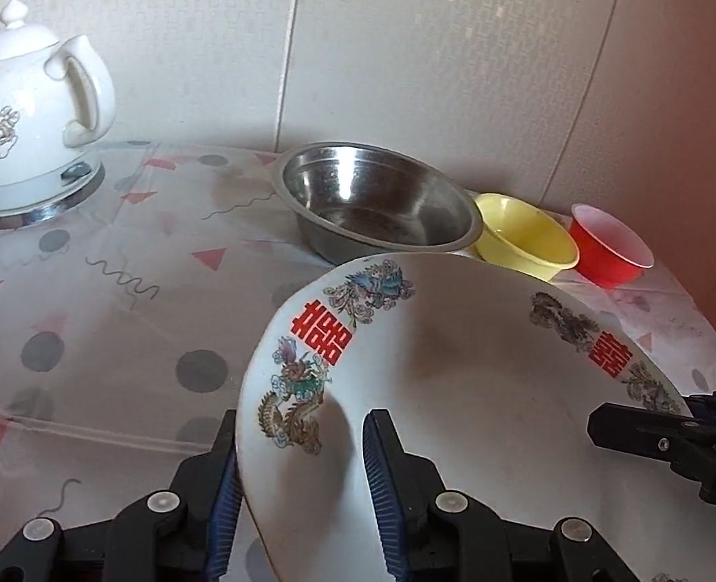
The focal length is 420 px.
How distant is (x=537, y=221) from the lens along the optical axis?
1.383 feet

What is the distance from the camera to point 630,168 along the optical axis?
1.872 feet

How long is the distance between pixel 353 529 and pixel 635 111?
0.677 meters

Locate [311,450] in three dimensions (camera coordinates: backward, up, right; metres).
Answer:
(-0.114, -0.045, -0.013)

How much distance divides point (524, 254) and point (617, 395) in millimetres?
188

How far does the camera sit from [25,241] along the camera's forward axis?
10.56 inches

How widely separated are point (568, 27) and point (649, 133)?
0.804 feet

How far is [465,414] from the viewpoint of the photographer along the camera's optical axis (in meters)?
0.165

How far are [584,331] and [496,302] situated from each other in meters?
0.051

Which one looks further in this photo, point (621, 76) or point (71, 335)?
point (621, 76)

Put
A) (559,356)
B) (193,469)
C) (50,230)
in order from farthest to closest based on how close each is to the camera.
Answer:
(50,230) → (559,356) → (193,469)

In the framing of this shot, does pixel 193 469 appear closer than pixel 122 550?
No

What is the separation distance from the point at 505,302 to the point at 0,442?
0.270 m

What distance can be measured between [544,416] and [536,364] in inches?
1.01

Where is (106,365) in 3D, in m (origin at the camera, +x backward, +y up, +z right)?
(-0.213, -0.043, -0.146)

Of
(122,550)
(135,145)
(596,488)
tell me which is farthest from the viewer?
(135,145)

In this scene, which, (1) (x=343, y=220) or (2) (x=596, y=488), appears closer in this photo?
(2) (x=596, y=488)

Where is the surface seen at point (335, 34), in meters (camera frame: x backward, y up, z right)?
(-0.393, 0.276, -0.016)

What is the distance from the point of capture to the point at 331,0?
36.6 cm

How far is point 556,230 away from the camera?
0.410 meters

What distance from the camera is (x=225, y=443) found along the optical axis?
97 millimetres

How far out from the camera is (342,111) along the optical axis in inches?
18.02

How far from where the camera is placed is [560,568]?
59 millimetres
